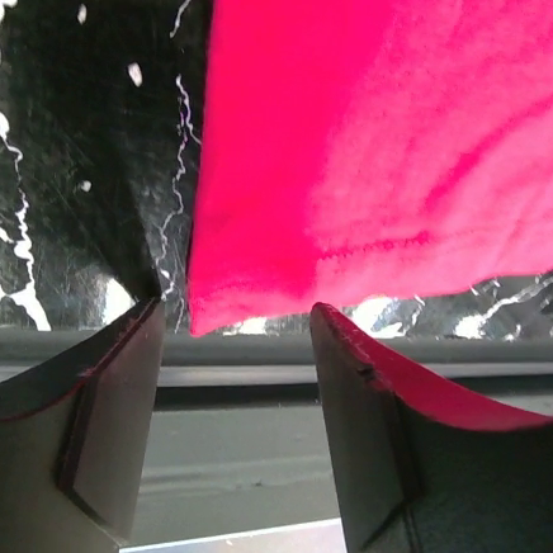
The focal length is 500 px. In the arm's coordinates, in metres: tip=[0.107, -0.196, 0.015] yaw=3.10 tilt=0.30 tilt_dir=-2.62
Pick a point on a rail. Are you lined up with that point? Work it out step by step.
Rail: at (241, 353)
Where the gripper would land: (230, 299)
Gap right in the picture ≈ 0.004 m
Gap up in the picture ≈ -0.031 m
Picture right, in the arm's axes = (cos(yaw), sin(yaw)) = (cos(3.10), sin(3.10)) = (-0.999, 0.042)
Picture up, in the arm's axes = (-sin(yaw), cos(yaw)) = (-0.042, -0.999)
Move = gap right × picture right + gap up × picture up = 0.004 × (-0.999, 0.042) + (-0.031) × (-0.042, -0.999) = (-0.003, 0.031) m
New position = tip + move = (0.107, -0.196) + (-0.003, 0.031) = (0.104, -0.165) m
Length of the move = √((-0.003)² + 0.031²) = 0.031 m
Lined up (within 0.02 m)? 0.031 ≥ 0.02, so no
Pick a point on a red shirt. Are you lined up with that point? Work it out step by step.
Red shirt: at (406, 109)
Where the gripper would land: (230, 299)
Gap right in the picture ≈ 0.047 m
Gap up in the picture ≈ 0.059 m
Picture right, in the arm's axes = (cos(yaw), sin(yaw)) = (cos(3.10), sin(3.10)) = (-0.999, 0.042)
Picture up, in the arm's axes = (-sin(yaw), cos(yaw)) = (-0.042, -0.999)
Move = gap right × picture right + gap up × picture up = 0.047 × (-0.999, 0.042) + 0.059 × (-0.042, -0.999) = (-0.049, -0.057) m
New position = tip + move = (0.107, -0.196) + (-0.049, -0.057) = (0.058, -0.253) m
Length of the move = √((-0.049)² + (-0.057)²) = 0.075 m
Lined up (within 0.02 m)? 0.075 ≥ 0.02, so no
